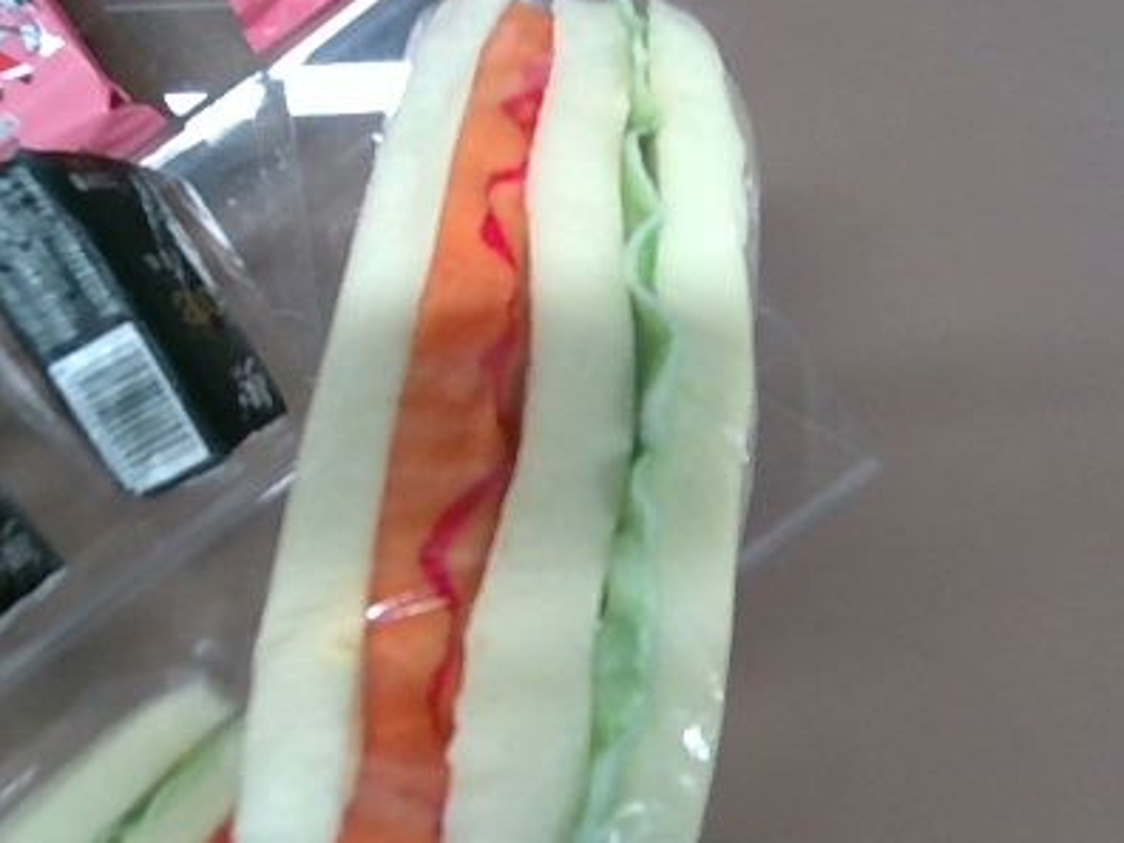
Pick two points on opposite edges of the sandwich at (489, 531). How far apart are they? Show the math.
True size ~ 4.4 cm
Edges: (286, 506), (734, 562)
Apparent size = sqrt((734 - 286)**2 + (562 - 506)**2) = 451 px
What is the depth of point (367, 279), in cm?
11.6
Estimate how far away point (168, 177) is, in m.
0.35
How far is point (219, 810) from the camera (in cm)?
21.4
